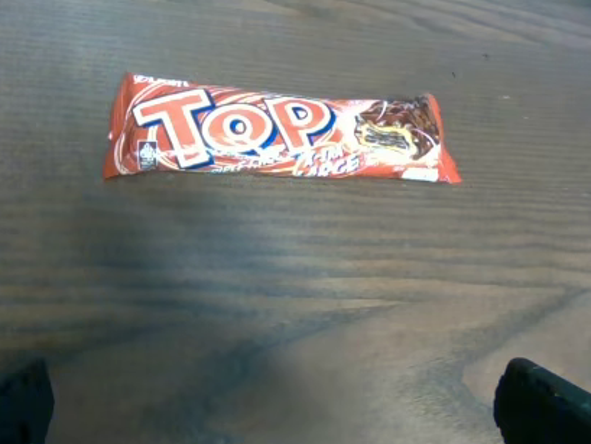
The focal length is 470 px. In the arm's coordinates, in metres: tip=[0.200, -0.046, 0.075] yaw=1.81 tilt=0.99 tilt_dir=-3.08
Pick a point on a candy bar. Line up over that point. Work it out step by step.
Candy bar: pixel (275, 139)
Spot straight below the gripper: (203, 424)
Gap right in the image ≈ 0.021 m
Gap up in the image ≈ 0.120 m
Image right, in the arm's axes = (cos(yaw), sin(yaw)) = (cos(1.81), sin(1.81)) = (-0.237, 0.972)
Image up, in the arm's axes = (-sin(yaw), cos(yaw)) = (-0.972, -0.237)
Move = gap right × image right + gap up × image up = 0.021 × (-0.237, 0.972) + 0.120 × (-0.972, -0.237) = (-0.122, -0.008) m
Goal = tip + move = (0.200, -0.046) + (-0.122, -0.008) = (0.078, -0.054) m
Length of the move = √((-0.122)² + (-0.008)²) = 0.122 m
Lined up before the move (within 0.02 m)? 0.122 ≥ 0.02, so no
